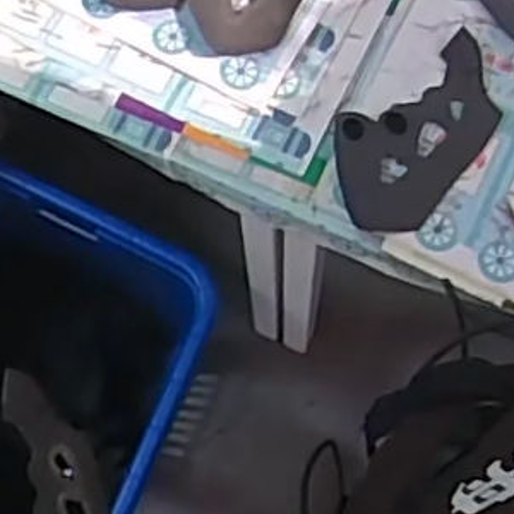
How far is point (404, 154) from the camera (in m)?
0.961
